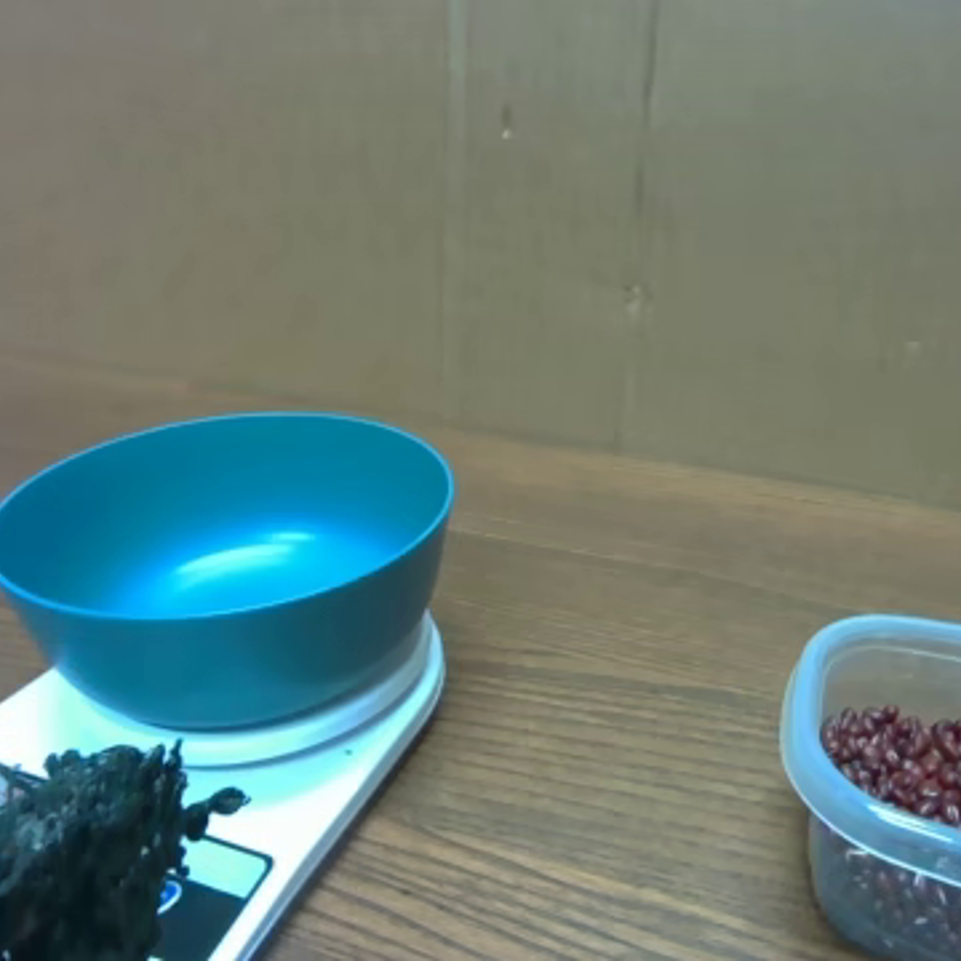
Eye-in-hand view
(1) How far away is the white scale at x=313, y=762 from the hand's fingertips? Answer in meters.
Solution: 0.260 metres
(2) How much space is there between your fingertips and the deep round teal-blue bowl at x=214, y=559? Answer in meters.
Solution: 0.356 metres
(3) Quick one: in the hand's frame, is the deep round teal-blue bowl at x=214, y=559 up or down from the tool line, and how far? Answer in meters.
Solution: down 0.130 metres
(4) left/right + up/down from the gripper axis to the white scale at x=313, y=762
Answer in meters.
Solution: left 0.110 metres; down 0.158 metres
